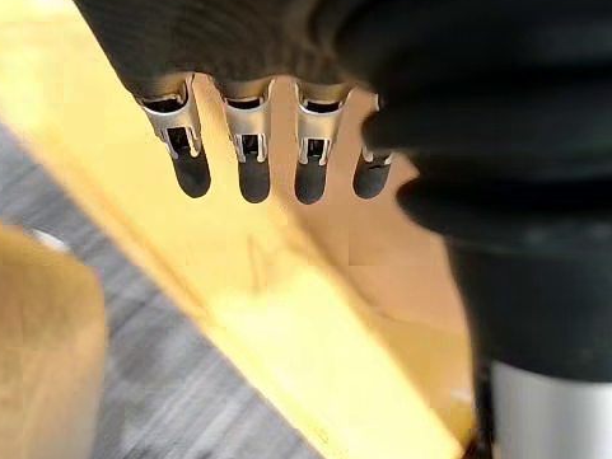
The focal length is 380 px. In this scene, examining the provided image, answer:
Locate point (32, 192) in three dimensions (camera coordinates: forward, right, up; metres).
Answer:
(0.447, -0.332, 0.045)

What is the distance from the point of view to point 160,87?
10.4 cm

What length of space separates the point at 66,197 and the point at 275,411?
0.43 metres

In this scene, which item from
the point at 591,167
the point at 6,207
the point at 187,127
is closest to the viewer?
the point at 591,167

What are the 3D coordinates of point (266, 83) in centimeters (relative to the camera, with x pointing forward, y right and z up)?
(12.0, -1.2, 4.4)

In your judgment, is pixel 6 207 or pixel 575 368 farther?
pixel 6 207

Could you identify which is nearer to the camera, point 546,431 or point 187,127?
point 546,431

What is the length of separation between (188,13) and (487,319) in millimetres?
74

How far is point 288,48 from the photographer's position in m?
0.08

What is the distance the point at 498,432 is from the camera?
0.221 ft

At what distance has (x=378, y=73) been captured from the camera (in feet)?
0.21

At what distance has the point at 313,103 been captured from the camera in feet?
0.43

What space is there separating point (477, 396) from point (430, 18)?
6.3cm

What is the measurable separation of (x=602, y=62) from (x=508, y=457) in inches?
2.40

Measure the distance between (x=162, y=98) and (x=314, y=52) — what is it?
0.06 m

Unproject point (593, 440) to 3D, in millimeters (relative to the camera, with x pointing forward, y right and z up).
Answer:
(55, 41, -30)

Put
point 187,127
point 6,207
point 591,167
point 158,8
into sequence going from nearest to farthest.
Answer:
point 591,167 < point 158,8 < point 187,127 < point 6,207

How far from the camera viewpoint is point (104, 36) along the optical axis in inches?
3.21

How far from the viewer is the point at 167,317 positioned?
507 mm

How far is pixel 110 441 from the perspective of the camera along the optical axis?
45.8cm

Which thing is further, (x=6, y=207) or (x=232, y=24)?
(x=6, y=207)

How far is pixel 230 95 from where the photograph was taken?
12.4cm

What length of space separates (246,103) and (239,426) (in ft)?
1.78
